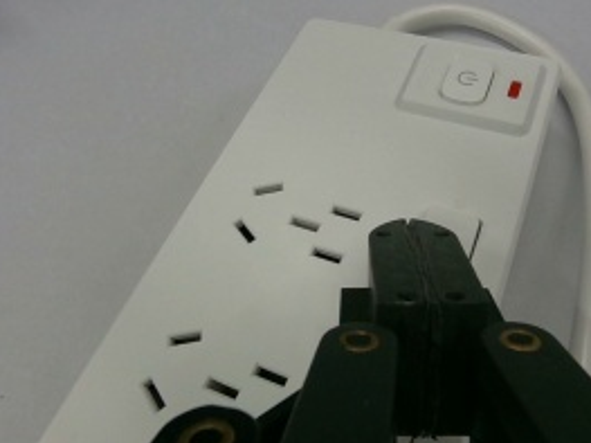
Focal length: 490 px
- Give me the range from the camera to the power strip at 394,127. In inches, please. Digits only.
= 5.5
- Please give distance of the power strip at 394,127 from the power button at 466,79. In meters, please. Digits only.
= 0.026
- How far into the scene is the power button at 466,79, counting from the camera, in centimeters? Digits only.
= 14.2
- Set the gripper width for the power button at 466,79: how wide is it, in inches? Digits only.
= 0.5
